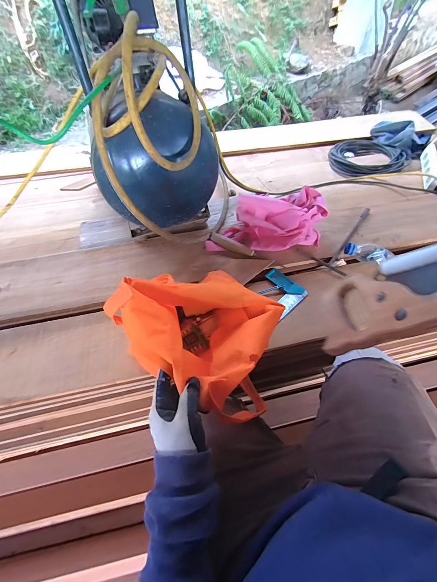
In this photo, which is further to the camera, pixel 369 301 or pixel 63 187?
pixel 63 187

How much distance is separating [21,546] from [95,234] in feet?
2.64

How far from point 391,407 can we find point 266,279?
0.37 meters

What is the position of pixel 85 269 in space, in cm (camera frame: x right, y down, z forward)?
(-35.7, -5.8, 74.6)

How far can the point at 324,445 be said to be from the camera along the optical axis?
1.524 ft

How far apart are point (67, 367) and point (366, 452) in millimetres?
584

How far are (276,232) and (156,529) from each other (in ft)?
2.01

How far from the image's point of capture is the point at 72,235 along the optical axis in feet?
2.94

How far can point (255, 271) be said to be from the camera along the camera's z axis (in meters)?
0.71

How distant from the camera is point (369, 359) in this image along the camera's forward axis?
56.3 centimetres

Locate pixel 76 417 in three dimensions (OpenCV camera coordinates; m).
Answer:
(-0.316, 0.280, 0.621)

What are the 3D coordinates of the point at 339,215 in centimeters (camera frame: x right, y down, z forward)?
(37.2, -23.2, 85.2)

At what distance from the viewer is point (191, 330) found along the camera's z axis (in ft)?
2.01

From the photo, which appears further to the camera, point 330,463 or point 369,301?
point 330,463

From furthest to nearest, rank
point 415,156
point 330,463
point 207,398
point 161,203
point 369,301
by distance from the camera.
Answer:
point 415,156, point 161,203, point 330,463, point 207,398, point 369,301

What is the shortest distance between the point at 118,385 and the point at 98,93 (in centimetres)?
53.9

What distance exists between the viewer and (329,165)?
1.11 m

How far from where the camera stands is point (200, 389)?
0.39m

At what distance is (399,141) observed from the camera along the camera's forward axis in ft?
3.83

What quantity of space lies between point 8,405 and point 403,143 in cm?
157.6

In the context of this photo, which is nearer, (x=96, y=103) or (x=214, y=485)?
(x=214, y=485)

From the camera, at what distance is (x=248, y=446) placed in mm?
467

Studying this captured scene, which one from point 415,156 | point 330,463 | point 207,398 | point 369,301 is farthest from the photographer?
point 415,156
